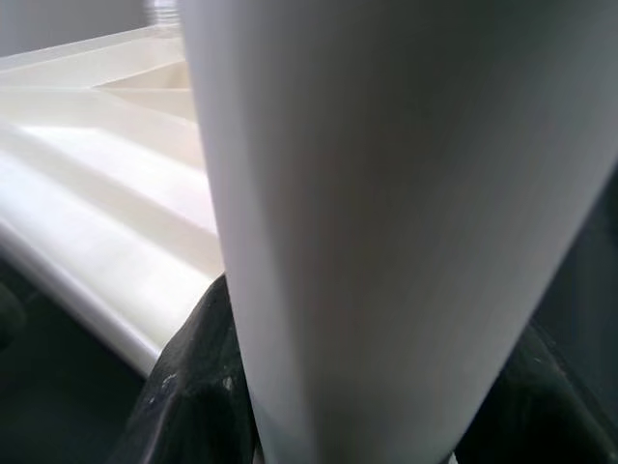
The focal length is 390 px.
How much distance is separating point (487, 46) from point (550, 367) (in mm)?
47

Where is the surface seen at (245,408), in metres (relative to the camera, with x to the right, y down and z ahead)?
(-0.010, 0.028, 0.061)

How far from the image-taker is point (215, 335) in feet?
0.206

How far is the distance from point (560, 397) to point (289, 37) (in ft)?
0.199

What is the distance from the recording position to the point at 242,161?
5.1 centimetres

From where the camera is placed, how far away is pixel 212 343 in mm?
62

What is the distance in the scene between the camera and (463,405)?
0.058m

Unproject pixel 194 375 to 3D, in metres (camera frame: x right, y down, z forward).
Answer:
(-0.017, 0.022, 0.058)

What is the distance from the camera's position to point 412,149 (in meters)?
0.044

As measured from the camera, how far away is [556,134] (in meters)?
0.045

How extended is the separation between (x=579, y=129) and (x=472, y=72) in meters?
0.017

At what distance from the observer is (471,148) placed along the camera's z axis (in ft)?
0.144

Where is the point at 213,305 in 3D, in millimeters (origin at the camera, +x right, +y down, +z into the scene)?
(-16, 14, 67)

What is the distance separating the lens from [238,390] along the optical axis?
0.059 metres

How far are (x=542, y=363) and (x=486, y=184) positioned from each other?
31 mm

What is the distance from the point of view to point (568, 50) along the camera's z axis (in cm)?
4.0
